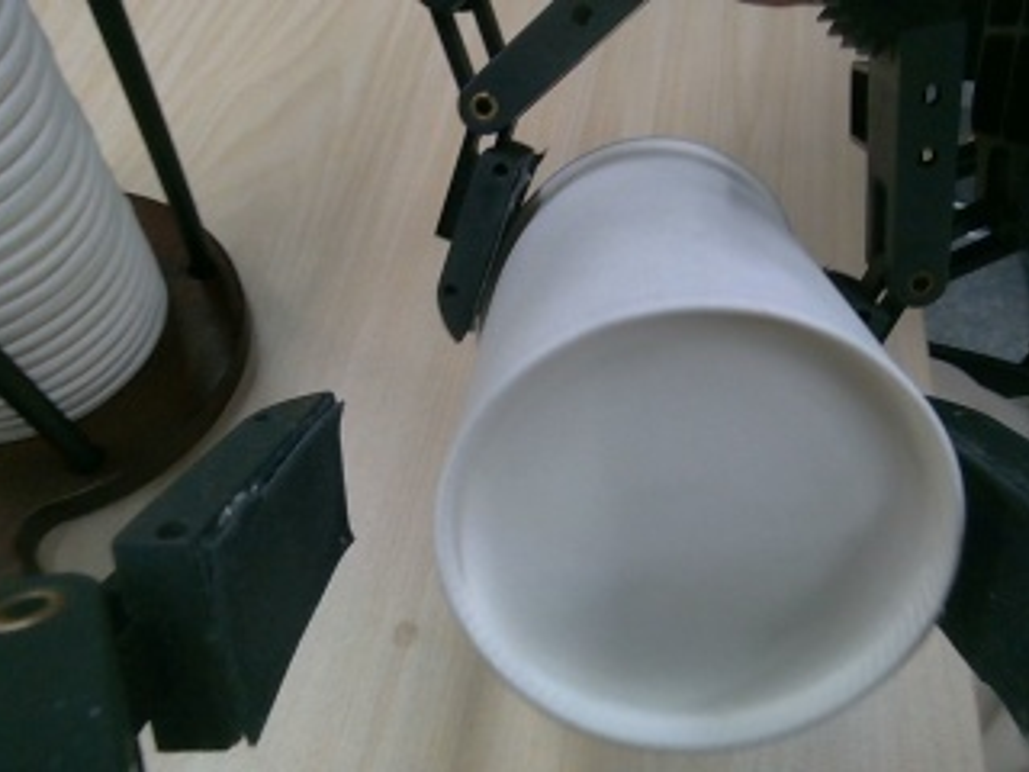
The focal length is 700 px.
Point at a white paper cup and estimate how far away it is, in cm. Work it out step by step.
Position in the image: (699, 496)
Endpoints: (462, 620), (858, 323)
Size in pixels = √((858 − 462)² + (620 − 323)²) = 495 px
True size ≈ 5.1 cm
Distance = focal length × true size ÷ size in pixels = 700 × 5.1 ÷ 495 = 7.2 cm
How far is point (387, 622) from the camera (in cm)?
17.3
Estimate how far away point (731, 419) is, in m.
0.07
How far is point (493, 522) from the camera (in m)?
0.07
